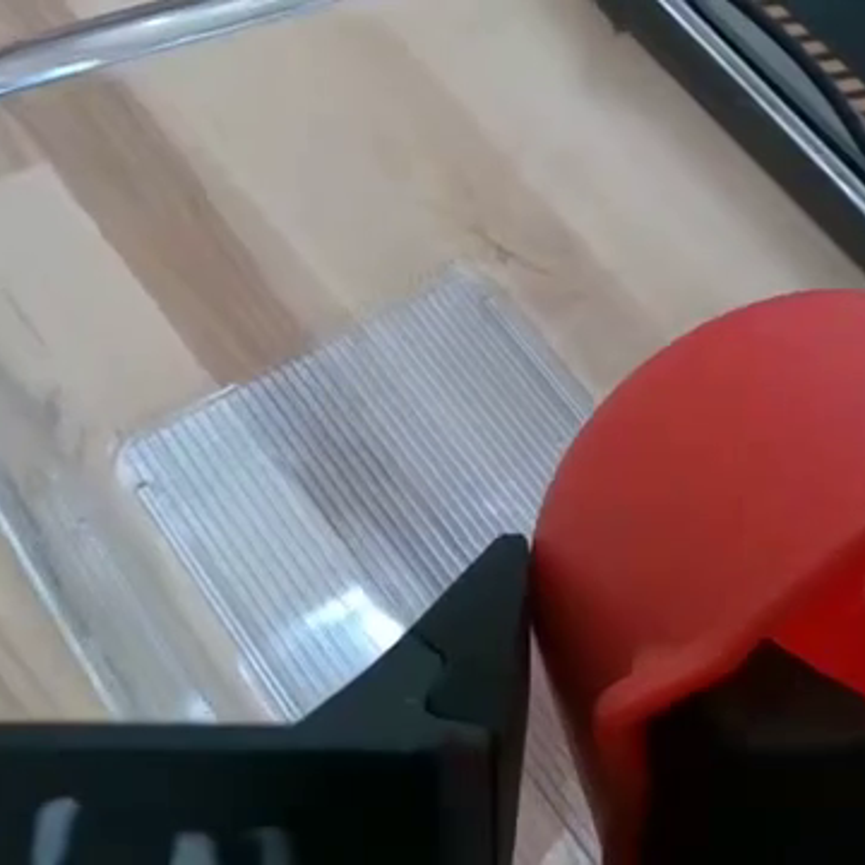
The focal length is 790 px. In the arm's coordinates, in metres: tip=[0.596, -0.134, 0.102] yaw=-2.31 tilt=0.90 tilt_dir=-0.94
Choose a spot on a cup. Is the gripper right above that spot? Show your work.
Cup: pixel (839, 503)
Spot straight below the gripper: (563, 568)
Gap right in the image ≈ 0.013 m
Gap up in the image ≈ -0.007 m (measured parallel to the ground, though from here the point appears above the landing spot)
Image right, in the arm's axes = (cos(yaw), sin(yaw)) = (cos(-2.31), sin(-2.31)) = (-0.674, -0.739)
Image up, in the arm's axes = (-sin(yaw), cos(yaw)) = (0.739, -0.674)
Move = gap right · image right + gap up · image up = 0.013 · (-0.674, -0.739) + (-0.007) · (0.739, -0.674) = (-0.014, -0.005) m
Target = tip + move = (0.596, -0.134) + (-0.014, -0.005) = (0.582, -0.139) m
Length of the move = √((-0.014)² + (-0.005)²) = 0.015 m
Lined up (within 0.02 m)? 0.015 < 0.02, so yes
